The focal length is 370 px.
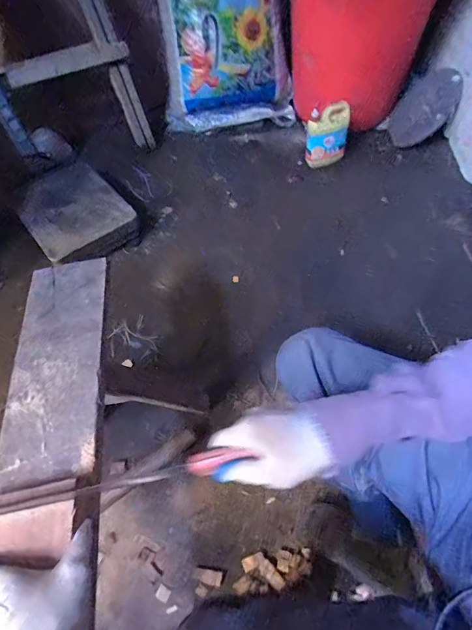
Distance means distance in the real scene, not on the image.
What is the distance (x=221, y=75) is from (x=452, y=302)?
122.9cm

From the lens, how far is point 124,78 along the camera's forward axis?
1439 millimetres

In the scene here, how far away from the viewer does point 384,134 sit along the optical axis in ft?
4.558

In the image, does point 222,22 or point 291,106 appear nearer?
point 222,22

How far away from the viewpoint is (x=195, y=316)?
1.080 meters

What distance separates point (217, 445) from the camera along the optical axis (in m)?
0.393

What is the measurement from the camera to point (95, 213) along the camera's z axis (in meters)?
1.231

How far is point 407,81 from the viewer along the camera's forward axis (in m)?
1.186

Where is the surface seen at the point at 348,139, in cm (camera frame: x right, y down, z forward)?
(39.4, -61.5, 129.9)

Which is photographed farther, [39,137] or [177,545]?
[39,137]

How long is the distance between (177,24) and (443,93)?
100.5 centimetres

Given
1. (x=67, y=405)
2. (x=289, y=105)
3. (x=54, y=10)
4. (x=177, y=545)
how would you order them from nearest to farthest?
(x=67, y=405), (x=177, y=545), (x=54, y=10), (x=289, y=105)

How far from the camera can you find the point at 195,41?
56.23 inches

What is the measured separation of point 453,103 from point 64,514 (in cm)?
144.9

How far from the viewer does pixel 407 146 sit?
1.356 metres

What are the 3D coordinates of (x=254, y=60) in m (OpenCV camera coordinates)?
(0.075, -1.030, 1.505)

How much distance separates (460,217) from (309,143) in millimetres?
575

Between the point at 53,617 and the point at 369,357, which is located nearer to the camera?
the point at 53,617

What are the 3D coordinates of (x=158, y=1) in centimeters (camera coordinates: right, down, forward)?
(-29.2, -118.4, 140.2)

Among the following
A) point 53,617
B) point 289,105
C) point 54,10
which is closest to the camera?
point 53,617

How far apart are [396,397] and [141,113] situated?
157.4cm

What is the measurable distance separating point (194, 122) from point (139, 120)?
0.780ft

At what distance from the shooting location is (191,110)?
159.6cm
